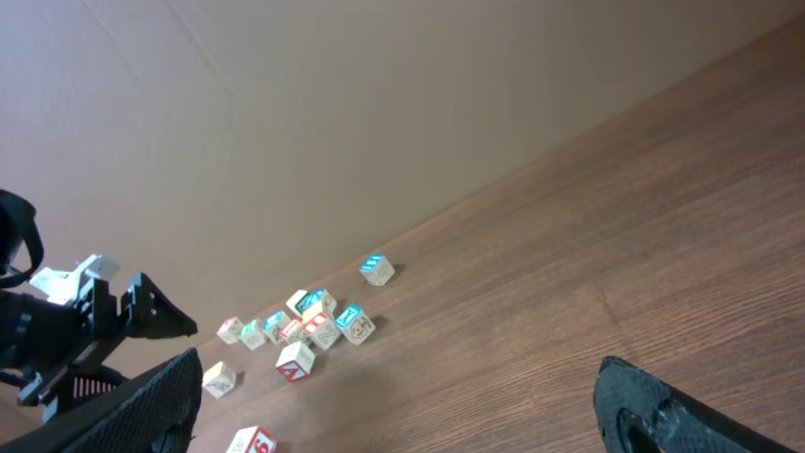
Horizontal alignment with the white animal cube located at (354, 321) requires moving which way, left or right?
left

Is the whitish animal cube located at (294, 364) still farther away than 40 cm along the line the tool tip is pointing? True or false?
False.

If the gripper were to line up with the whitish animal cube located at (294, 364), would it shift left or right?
left

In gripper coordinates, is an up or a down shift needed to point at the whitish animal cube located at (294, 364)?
down

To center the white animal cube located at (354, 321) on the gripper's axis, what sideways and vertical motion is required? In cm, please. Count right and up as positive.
[-5.2, -21.7]

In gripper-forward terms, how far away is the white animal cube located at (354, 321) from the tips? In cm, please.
30.1

